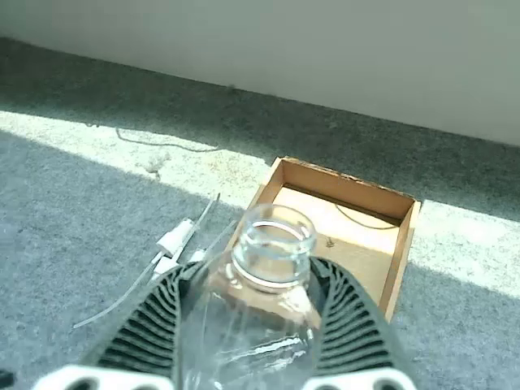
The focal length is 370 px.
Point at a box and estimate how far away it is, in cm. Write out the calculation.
Location: (341, 220)
Edge pixels: (279, 158), (406, 263)
Apparent size = sqrt((406 - 279)^2 + (263 - 158)^2) = 165 px
Actual size: about 16.6 cm
Depth = focal length * actual size / apparent size = 370 * 16.6 / 165 = 37.2 cm
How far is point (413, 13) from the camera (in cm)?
37.1
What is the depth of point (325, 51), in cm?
43.6
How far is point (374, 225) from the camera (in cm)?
38.7
